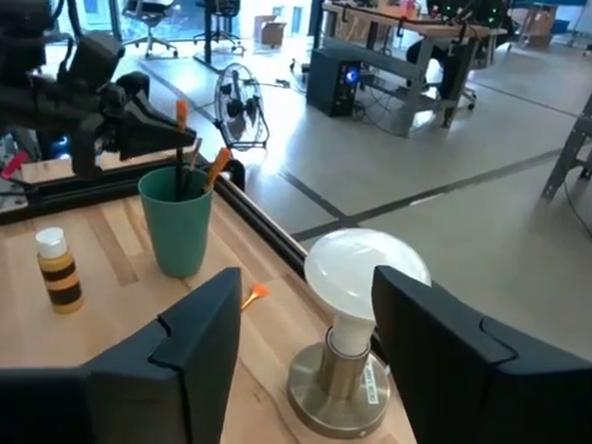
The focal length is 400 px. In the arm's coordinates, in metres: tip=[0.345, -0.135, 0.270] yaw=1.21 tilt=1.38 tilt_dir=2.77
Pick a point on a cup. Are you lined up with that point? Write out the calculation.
Cup: at (176, 217)
Spot straight below the gripper: below the picture
Gap right in the picture: about -0.117 m
Gap up in the picture: about 0.305 m
Picture right, in the arm's axes = (cos(yaw), sin(yaw)) = (cos(1.21), sin(1.21)) = (0.353, 0.936)
Picture up, in the arm's axes = (-sin(yaw), cos(yaw)) = (-0.936, 0.353)
Move = gap right * picture right + gap up * picture up = -0.117 * (0.353, 0.936) + 0.305 * (-0.936, 0.353) = (-0.327, -0.002) m
Target = tip + move = (0.345, -0.135) + (-0.327, -0.002) = (0.018, -0.137) m
Distance to move = sqrt((-0.327)^2 + (-0.002)^2) = 0.327 m
Lined up (within 0.02 m)? 0.327 >= 0.02, so no
